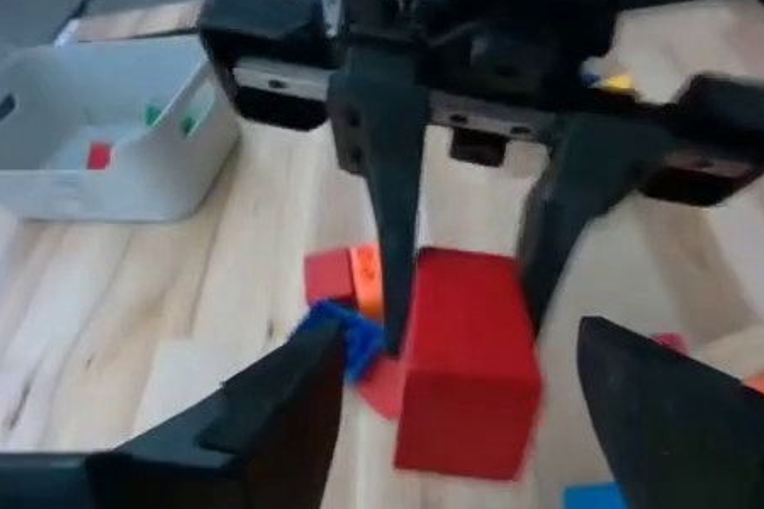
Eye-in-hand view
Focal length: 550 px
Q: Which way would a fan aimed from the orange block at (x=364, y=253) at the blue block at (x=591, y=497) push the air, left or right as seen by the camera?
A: right
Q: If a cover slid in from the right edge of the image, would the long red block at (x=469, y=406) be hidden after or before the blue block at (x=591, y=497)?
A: after
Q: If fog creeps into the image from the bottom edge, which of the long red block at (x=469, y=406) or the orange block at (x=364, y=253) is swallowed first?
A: the long red block
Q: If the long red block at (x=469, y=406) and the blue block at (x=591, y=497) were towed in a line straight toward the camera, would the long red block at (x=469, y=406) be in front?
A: yes
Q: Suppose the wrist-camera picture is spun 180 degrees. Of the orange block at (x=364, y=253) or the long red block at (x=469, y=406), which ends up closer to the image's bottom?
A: the orange block
